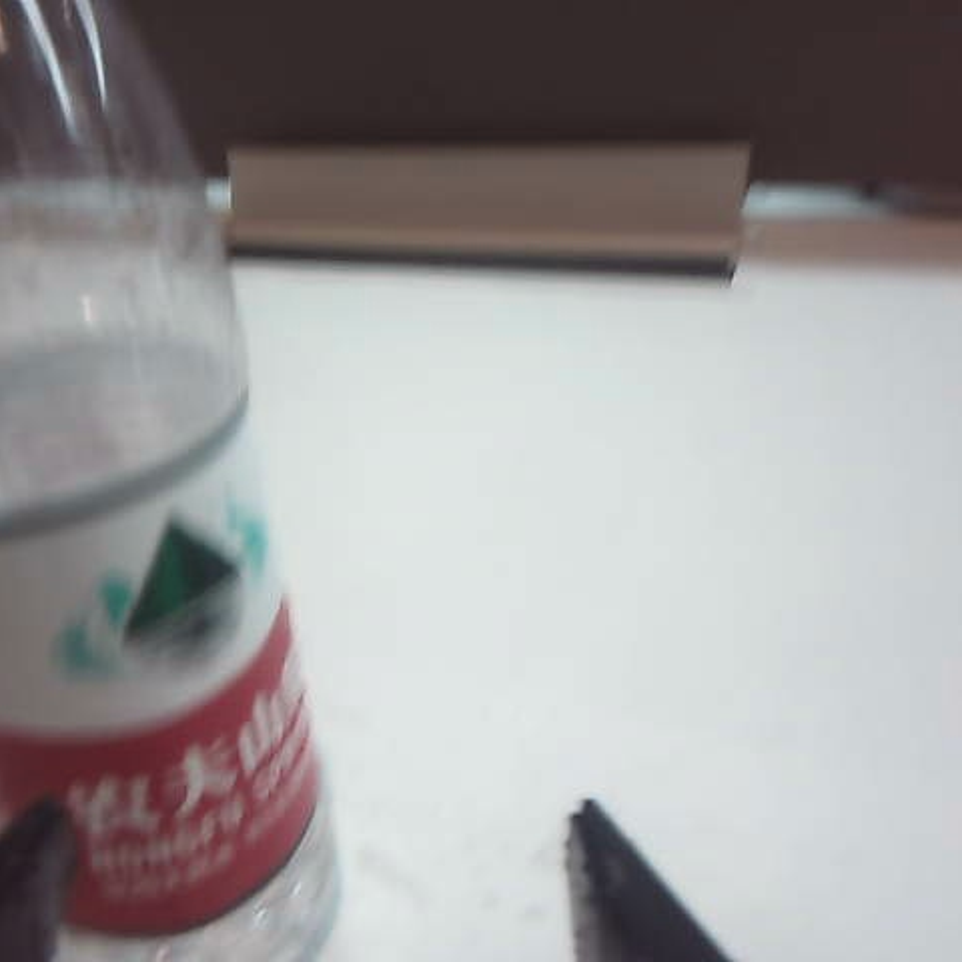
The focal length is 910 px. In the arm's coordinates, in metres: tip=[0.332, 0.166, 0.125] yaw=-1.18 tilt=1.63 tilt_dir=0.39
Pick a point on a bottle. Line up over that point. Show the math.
Bottle: at (7, 532)
Where the gripper would land: below the image
Offset right in the image ≈ -0.041 m
Offset up in the image ≈ 0.031 m
Image right, in the arm's axes = (cos(yaw), sin(yaw)) = (cos(-1.18), sin(-1.18)) = (0.381, -0.925)
Image up, in the arm's axes = (-sin(yaw), cos(yaw)) = (0.925, 0.381)
Move = offset right * image right + offset up * image up = -0.041 * (0.381, -0.925) + 0.031 * (0.925, 0.381) = (0.013, 0.050) m
Target = tip + move = (0.332, 0.166) + (0.013, 0.050) = (0.345, 0.216) m
Length of the move = sqrt(0.013^2 + 0.050^2) = 0.052 m
Already lined up (within 0.02 m)? 0.052 >= 0.02, so no
